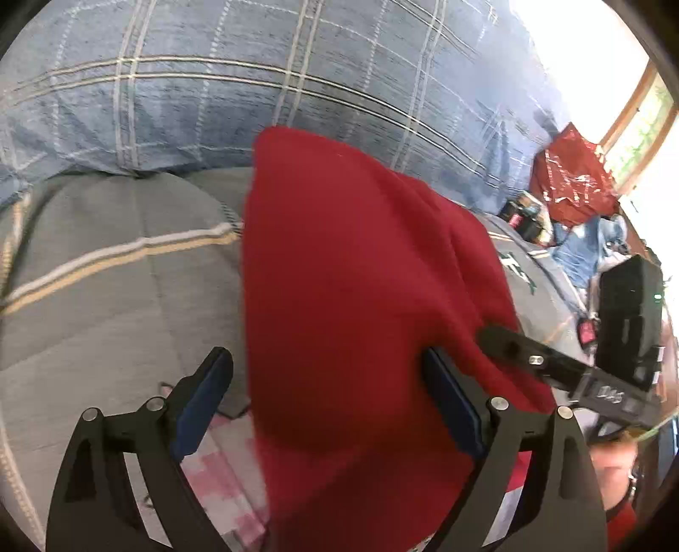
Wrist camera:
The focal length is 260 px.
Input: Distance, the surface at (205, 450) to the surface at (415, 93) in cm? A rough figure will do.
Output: 37
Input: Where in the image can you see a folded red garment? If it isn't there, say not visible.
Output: (348, 297)
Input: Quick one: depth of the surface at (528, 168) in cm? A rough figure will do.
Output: 44
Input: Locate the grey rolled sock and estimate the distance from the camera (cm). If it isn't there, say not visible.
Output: not visible
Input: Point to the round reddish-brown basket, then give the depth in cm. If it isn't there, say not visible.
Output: not visible
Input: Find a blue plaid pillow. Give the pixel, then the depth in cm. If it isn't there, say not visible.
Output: (263, 85), 18 centimetres
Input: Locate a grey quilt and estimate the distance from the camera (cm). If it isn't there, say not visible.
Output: (110, 297), 11 centimetres
